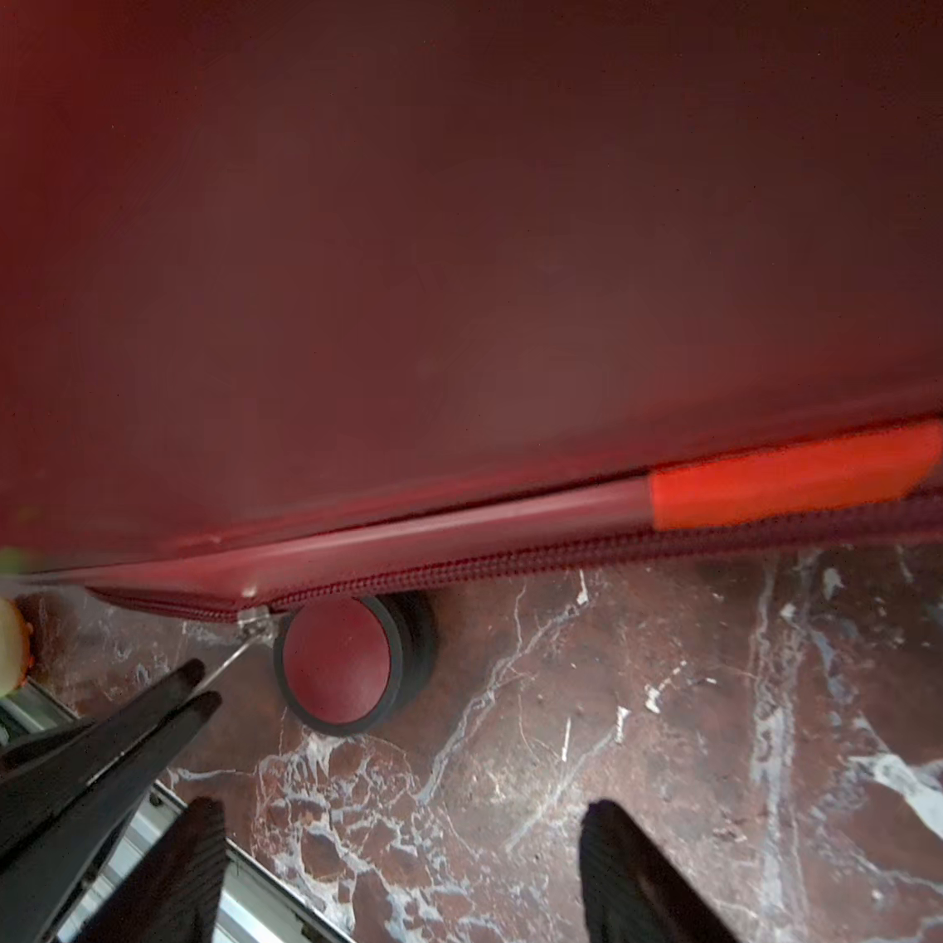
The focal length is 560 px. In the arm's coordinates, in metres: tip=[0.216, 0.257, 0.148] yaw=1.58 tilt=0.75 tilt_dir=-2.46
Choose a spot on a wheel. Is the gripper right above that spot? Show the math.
Wheel: at (341, 658)
Spot straight below the gripper: (584, 677)
Error right in the image ≈ -0.086 m
Error up in the image ≈ 0.005 m
Image right, in the arm's axes = (cos(yaw), sin(yaw)) = (cos(1.58), sin(1.58)) = (-0.009, 1.000)
Image up, in the arm's axes = (-sin(yaw), cos(yaw)) = (-1.000, -0.009)
Move = error right × image right + error up × image up = -0.086 × (-0.009, 1.000) + 0.005 × (-1.000, -0.009) = (-0.004, -0.086) m
Target = tip + move = (0.216, 0.257) + (-0.004, -0.086) = (0.212, 0.171) m
Length of the move = √((-0.004)² + (-0.086)²) = 0.086 m
Lined up (within 0.02 m)? 0.086 ≥ 0.02, so no
